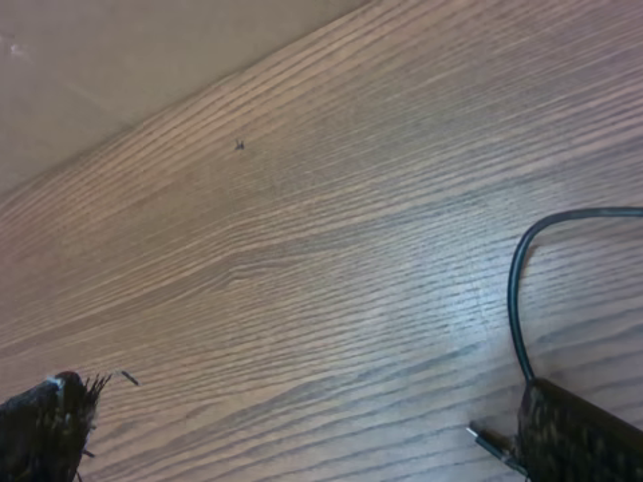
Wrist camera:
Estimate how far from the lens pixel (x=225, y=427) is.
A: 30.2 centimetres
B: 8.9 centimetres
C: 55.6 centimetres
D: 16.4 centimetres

A

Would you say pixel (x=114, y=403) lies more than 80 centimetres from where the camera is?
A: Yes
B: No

B

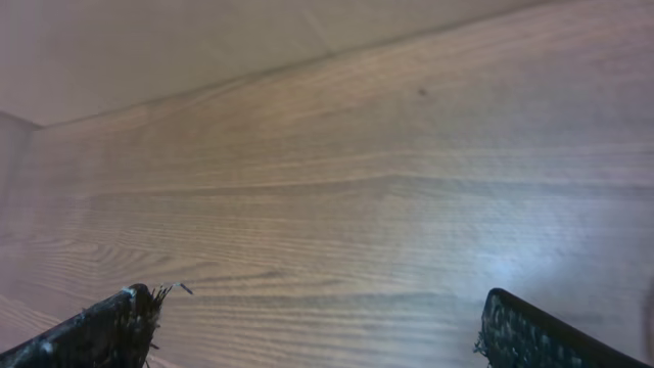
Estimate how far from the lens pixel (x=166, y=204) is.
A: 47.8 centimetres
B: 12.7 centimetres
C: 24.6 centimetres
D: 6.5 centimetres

A

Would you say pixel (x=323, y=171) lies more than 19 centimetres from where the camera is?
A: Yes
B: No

A

